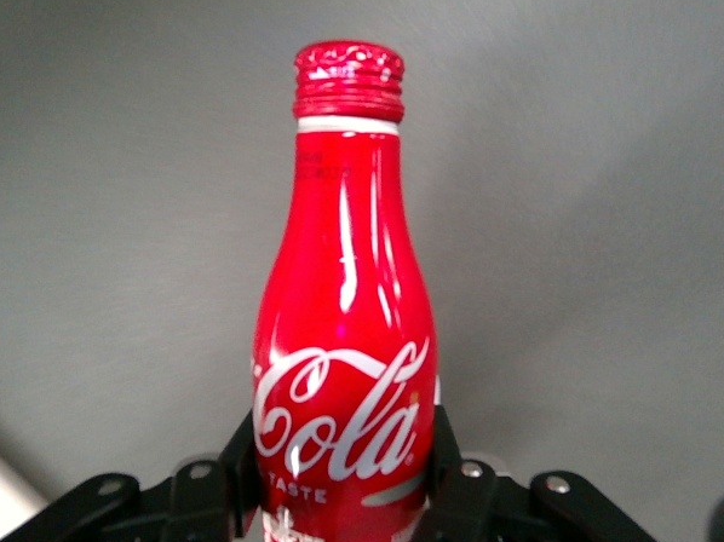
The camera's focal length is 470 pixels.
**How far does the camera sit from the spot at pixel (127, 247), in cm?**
22.3 cm

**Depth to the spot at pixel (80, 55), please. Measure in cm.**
21.1 cm

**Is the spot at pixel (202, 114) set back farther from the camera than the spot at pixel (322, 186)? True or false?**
true

